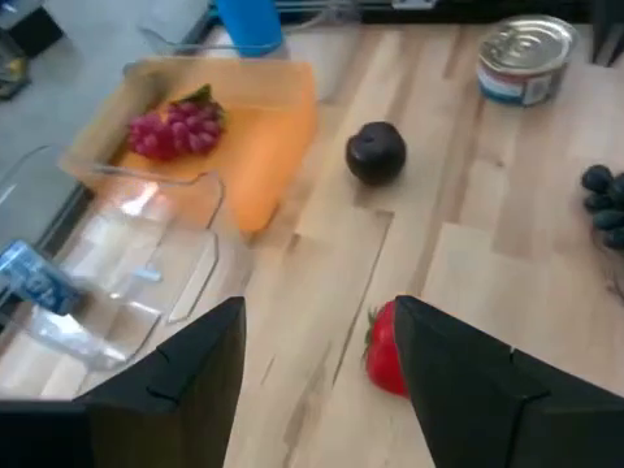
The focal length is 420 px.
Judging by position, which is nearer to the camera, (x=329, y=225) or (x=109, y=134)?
(x=329, y=225)

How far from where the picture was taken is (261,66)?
46.5 cm

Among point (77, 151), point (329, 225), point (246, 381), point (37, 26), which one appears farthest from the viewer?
point (37, 26)

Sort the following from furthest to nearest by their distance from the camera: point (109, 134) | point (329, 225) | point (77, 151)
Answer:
1. point (109, 134)
2. point (77, 151)
3. point (329, 225)

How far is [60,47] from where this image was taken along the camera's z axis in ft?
8.457

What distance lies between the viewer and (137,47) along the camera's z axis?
7.794ft

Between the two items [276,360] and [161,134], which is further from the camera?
[161,134]

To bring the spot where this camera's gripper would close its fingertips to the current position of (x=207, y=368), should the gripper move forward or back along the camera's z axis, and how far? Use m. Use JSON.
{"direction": "back", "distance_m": 0.042}

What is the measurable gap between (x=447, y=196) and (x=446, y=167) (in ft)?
0.117

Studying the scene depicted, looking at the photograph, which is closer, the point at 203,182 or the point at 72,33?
the point at 203,182

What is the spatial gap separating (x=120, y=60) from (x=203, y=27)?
2.073m

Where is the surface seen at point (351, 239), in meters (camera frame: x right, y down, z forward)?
(0.036, 0.006, 0.399)

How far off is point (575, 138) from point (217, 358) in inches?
17.06

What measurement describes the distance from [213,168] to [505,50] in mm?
327

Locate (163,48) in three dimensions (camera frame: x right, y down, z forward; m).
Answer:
(-0.188, -0.233, 0.517)

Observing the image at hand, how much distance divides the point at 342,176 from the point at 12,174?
0.339m

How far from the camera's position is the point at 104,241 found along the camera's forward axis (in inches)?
18.42

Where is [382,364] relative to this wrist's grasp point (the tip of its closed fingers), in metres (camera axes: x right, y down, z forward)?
(0.044, 0.068, 0.175)

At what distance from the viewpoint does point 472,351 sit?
76mm

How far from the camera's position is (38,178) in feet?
1.428

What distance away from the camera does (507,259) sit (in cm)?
35.7

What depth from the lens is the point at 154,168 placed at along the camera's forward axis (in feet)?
1.671

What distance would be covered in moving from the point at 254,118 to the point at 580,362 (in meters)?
0.405

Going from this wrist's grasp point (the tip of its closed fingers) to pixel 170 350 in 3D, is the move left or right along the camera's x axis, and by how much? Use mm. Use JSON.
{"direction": "left", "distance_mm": 28}

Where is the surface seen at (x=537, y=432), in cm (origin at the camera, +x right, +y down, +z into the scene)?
(3.0, 2.7, 5.8)

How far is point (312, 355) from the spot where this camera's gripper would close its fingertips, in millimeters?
252

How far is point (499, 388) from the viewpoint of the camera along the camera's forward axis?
6.5 cm
